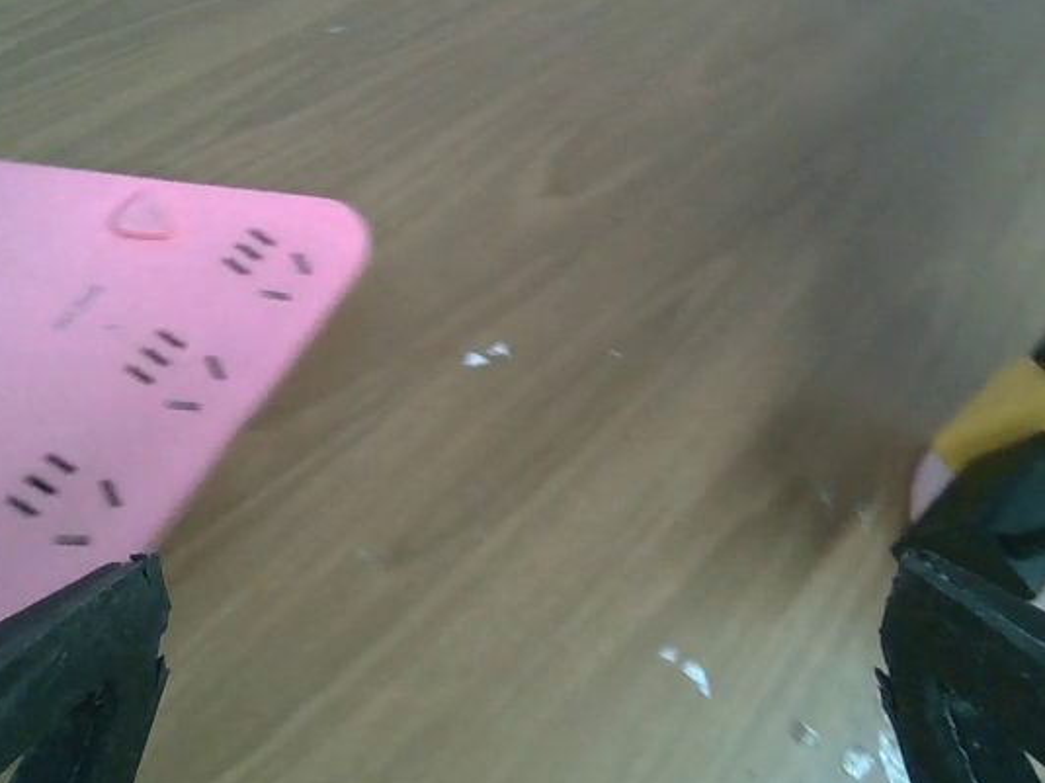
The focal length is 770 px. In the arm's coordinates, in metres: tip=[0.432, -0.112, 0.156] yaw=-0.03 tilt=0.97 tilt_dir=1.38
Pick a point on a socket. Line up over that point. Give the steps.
Socket: pixel (84, 352)
Where the gripper would land: (410, 693)
Gap right in the image ≈ -0.094 m
Gap up in the image ≈ 0.078 m
Image right, in the arm's axes = (cos(yaw), sin(yaw)) = (cos(-0.03), sin(-0.03)) = (1.000, -0.030)
Image up, in the arm's axes = (-sin(yaw), cos(yaw)) = (0.030, 1.000)
Move = gap right × image right + gap up × image up = -0.094 × (1.000, -0.030) + 0.078 × (0.030, 1.000) = (-0.092, 0.081) m
New position = tip + move = (0.432, -0.112) + (-0.092, 0.081) = (0.340, -0.031) m
Length of the move = √((-0.092)² + 0.081²) = 0.123 m
Lined up before the move (within 0.02 m)? 0.123 ≥ 0.02, so no
